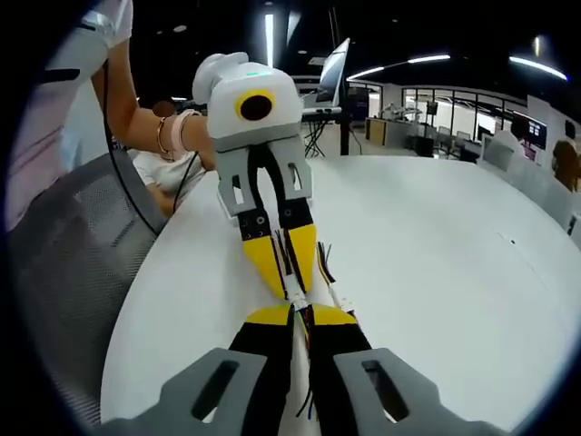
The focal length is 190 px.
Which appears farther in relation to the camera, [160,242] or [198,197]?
[198,197]

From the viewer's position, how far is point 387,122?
3.549 m

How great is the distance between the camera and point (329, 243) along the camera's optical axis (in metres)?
0.224

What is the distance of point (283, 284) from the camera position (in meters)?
0.138

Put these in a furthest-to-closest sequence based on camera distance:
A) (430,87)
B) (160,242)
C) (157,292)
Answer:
1. (430,87)
2. (160,242)
3. (157,292)

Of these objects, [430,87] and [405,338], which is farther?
[430,87]

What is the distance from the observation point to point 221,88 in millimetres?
92

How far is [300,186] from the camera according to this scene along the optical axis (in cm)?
15.6

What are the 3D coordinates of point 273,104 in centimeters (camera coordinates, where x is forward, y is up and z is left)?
(10.5, 7.5, 1.4)

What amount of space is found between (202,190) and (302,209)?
1.119ft

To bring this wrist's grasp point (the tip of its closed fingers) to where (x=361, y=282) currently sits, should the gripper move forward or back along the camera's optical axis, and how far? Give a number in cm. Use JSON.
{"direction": "forward", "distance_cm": 4.4}

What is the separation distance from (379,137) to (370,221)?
455.1 cm

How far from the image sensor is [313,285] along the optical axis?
0.572 feet

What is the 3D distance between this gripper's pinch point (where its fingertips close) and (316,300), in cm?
3.5

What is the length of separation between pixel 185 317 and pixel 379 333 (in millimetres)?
169

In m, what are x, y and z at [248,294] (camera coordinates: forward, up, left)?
(0.167, -0.068, 0.045)

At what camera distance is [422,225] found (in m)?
0.242

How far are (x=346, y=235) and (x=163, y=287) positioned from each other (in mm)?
228

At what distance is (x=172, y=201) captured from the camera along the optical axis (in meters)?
0.666

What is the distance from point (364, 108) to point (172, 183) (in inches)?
217.55

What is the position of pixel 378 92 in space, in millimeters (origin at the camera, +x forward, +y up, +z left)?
(4633, 4087, -2584)

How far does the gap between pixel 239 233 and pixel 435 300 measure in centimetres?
24.7

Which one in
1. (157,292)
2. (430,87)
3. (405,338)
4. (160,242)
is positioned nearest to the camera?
(405,338)

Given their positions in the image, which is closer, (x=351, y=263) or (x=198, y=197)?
(x=351, y=263)

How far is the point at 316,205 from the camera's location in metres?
0.307

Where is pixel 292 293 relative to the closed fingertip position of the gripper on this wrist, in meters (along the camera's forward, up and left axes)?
(0.009, 0.002, 0.014)

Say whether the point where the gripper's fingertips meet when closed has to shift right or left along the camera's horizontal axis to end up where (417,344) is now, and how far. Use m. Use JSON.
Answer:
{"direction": "right", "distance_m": 0.085}
